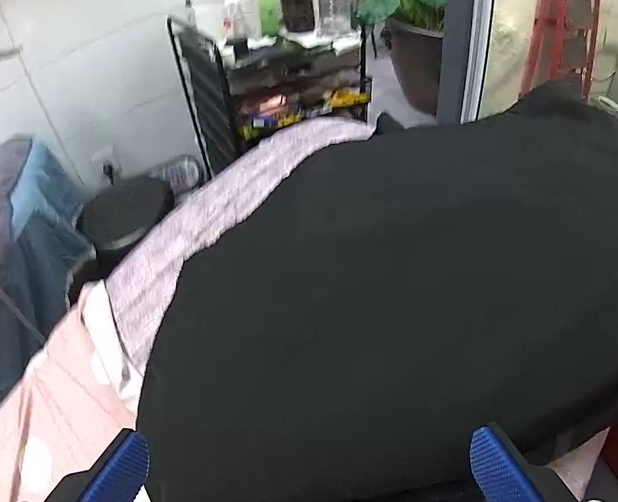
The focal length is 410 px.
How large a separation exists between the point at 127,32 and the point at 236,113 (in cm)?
53.2

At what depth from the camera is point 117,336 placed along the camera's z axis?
424 millimetres

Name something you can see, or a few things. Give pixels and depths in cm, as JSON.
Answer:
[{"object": "potted plant", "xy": [410, 15], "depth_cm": 172.1}, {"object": "black cart", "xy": [286, 67], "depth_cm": 66.1}]

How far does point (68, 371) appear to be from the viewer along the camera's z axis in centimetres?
40.5

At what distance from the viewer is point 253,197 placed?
0.507 meters

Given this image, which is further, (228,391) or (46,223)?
(46,223)

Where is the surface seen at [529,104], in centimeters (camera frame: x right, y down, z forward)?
(19.2, -13.6, 30.3)

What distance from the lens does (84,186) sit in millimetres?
1111

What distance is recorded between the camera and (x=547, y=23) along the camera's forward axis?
125.3cm

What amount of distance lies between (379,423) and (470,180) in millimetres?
162

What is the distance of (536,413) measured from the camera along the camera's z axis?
0.491 ft

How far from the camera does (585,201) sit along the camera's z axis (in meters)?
0.204

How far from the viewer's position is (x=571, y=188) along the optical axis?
8.44 inches

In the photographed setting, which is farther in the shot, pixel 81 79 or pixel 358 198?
pixel 81 79

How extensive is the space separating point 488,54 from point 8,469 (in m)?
1.761

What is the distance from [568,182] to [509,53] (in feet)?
4.968

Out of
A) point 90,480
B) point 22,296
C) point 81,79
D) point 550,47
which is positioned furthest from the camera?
point 550,47

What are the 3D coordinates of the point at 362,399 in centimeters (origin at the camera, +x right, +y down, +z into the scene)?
(2.3, 6.4, 16.6)
